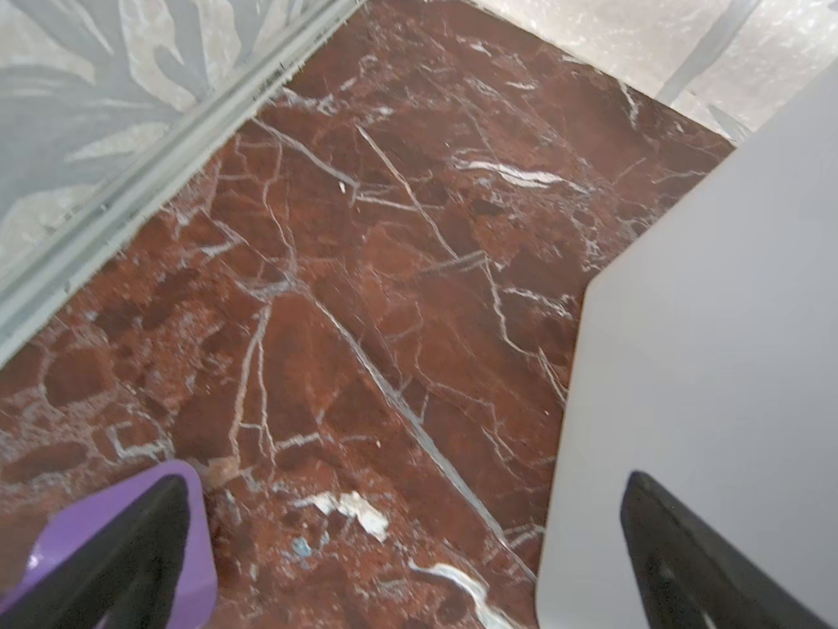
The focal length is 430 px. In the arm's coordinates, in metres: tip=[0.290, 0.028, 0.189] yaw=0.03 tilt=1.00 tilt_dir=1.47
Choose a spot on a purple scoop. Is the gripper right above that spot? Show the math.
Purple scoop: at (77, 523)
Where the gripper would land: (336, 515)
Gap right in the image ≈ -0.129 m
Gap up in the image ≈ -0.003 m
Image right, in the arm's axes = (cos(yaw), sin(yaw)) = (cos(0.03), sin(0.03)) = (1.000, 0.030)
Image up, in the arm's axes = (-sin(yaw), cos(yaw)) = (-0.030, 1.000)
Move = gap right × image right + gap up × image up = -0.129 × (1.000, 0.030) + (-0.003) × (-0.030, 1.000) = (-0.129, -0.007) m
New position = tip + move = (0.290, 0.028) + (-0.129, -0.007) = (0.161, 0.021) m
Length of the move = √((-0.129)² + (-0.007)²) = 0.129 m
Lined up (within 0.02 m)? 0.129 ≥ 0.02, so no
